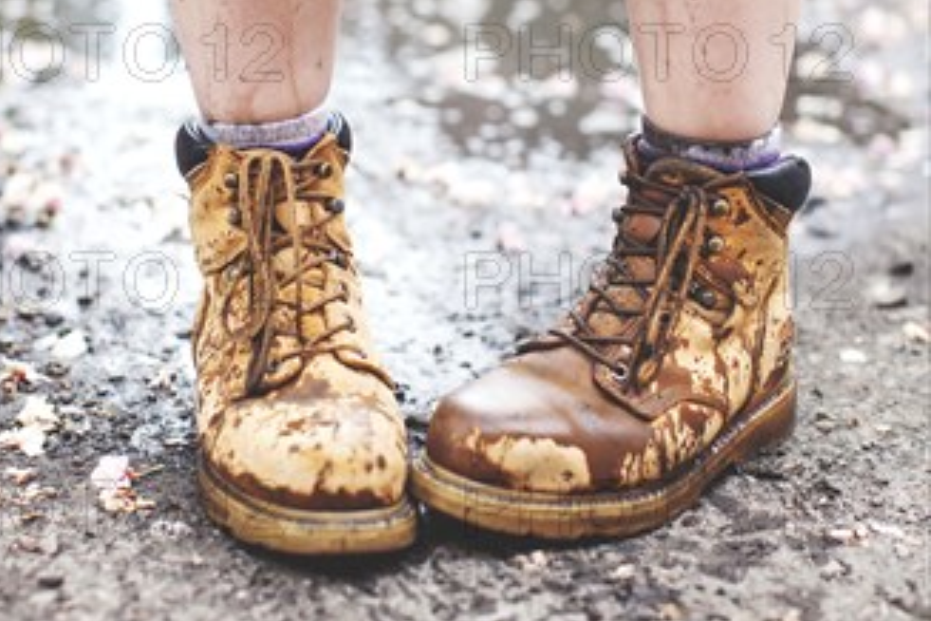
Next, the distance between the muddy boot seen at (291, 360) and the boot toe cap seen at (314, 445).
Approx. 0.06 m
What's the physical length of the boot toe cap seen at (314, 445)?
Approx. 0.10 m
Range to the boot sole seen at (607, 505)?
Approx. 1.30 m
